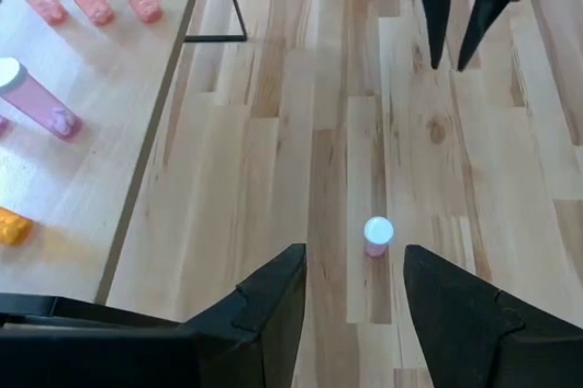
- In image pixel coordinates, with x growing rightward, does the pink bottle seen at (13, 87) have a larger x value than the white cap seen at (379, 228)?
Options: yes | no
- no
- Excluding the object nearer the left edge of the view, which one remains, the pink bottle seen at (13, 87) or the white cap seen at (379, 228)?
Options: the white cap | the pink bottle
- the white cap
